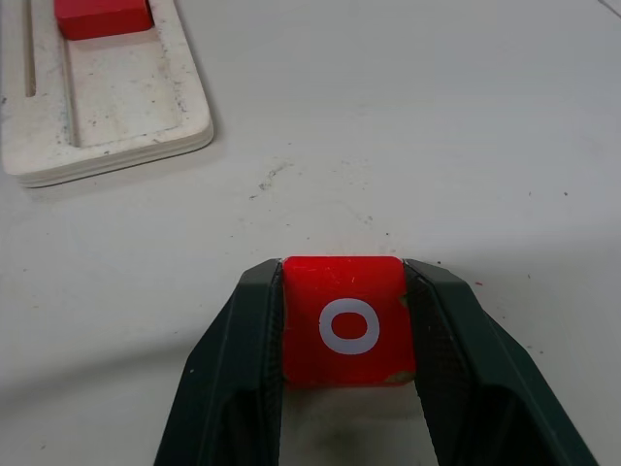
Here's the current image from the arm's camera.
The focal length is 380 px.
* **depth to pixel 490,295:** 108 millimeters
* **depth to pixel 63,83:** 128 millimeters
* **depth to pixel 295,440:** 90 millimeters
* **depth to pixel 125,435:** 87 millimeters
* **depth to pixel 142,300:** 103 millimeters
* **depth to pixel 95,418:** 88 millimeters
